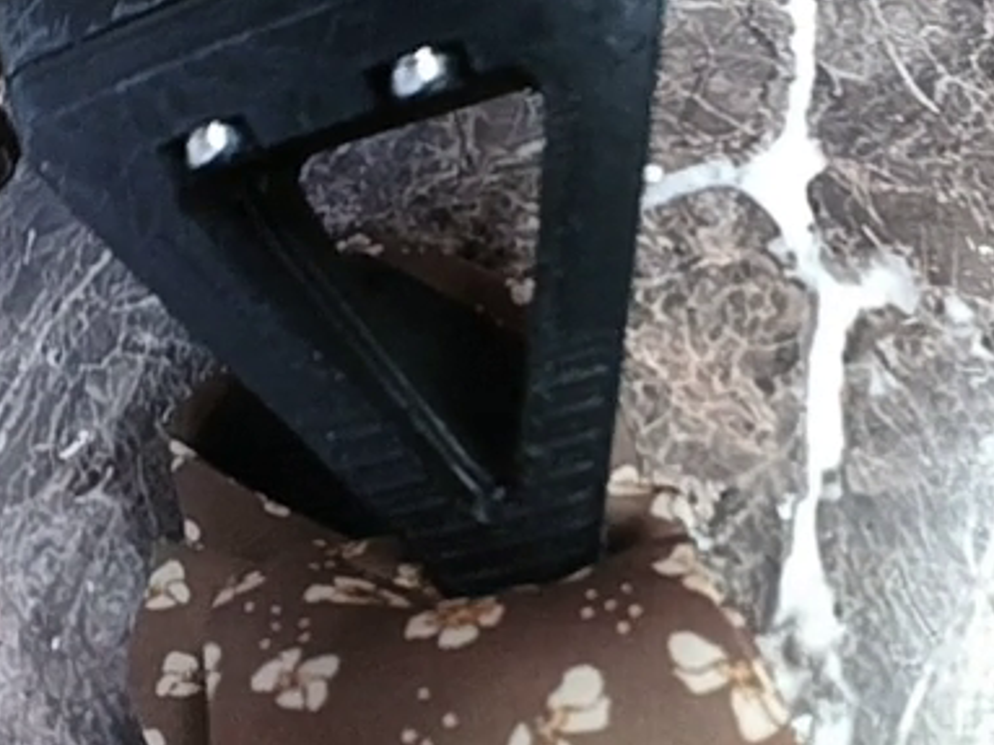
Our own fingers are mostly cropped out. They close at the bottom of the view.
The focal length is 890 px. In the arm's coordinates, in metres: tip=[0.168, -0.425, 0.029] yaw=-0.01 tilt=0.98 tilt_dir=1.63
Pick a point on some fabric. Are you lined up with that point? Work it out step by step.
Fabric: pixel (364, 733)
Going straight down, the gripper lands at: (552, 742)
Gap right in the picture ≈ -0.014 m
Gap up in the picture ≈ 0.000 m
Picture right, in the arm's axes = (cos(yaw), sin(yaw)) = (cos(-0.01), sin(-0.01)) = (1.000, -0.010)
Picture up, in the arm's axes = (-sin(yaw), cos(yaw)) = (0.010, 1.000)
Move = gap right × picture right + gap up × picture up = -0.014 × (1.000, -0.010) + 0.000 × (0.010, 1.000) = (-0.014, 0.000) m
Target = tip + move = (0.168, -0.425) + (-0.014, 0.000) = (0.154, -0.425) m
Distance to move = √((-0.014)² + 0.000²) = 0.014 m
Lined up (within 0.02 m)? 0.014 < 0.02, so yes
